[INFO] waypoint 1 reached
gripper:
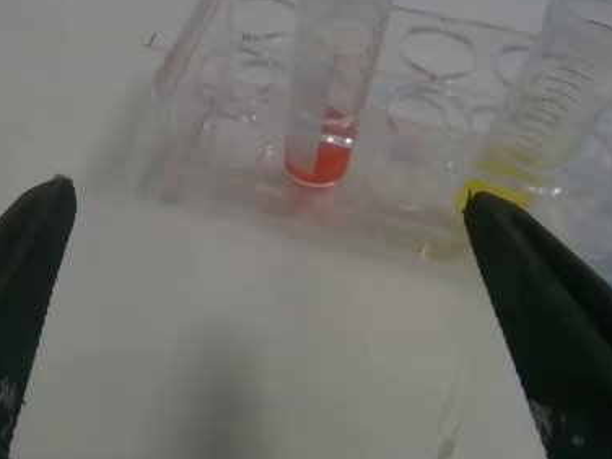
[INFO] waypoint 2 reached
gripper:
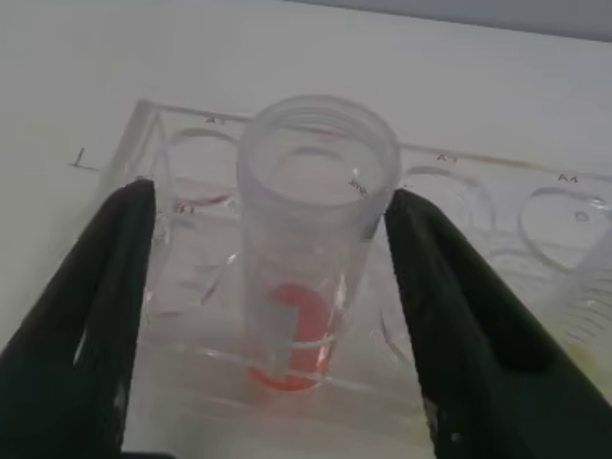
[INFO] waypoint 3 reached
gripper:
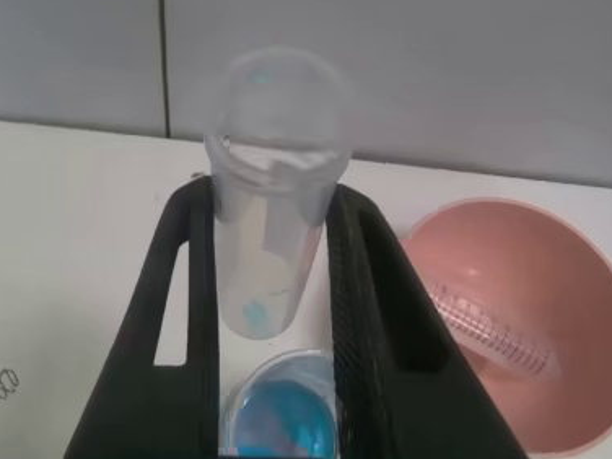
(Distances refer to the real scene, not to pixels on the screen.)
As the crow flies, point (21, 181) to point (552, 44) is 0.355 m.
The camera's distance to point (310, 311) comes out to 0.373 m.
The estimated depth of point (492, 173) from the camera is 0.451 m.
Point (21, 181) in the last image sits 0.363 m from the camera.
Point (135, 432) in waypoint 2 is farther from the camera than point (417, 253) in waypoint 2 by 0.065 m.
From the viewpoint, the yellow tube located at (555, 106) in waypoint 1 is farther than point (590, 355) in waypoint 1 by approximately 0.090 m.
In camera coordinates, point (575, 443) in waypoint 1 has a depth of 0.090 m.
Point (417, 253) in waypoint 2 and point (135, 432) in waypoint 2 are 0.125 m apart.
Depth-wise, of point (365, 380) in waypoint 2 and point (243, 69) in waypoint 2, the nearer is point (365, 380) in waypoint 2.
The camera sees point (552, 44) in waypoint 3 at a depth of 0.317 m.
